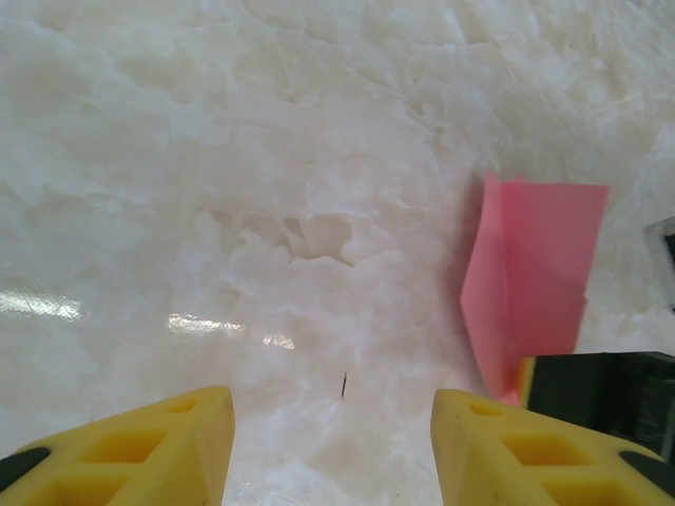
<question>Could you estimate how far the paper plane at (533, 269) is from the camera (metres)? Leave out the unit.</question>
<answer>0.261</answer>
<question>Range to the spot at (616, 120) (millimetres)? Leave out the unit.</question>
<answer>355</answer>
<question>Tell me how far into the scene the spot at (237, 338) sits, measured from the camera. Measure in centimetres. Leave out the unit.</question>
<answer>20.0</answer>
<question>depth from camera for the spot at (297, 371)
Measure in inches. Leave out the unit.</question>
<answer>8.3</answer>
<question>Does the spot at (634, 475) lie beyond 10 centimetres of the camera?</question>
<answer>no</answer>
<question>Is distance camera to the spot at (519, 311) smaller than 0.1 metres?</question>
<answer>no</answer>
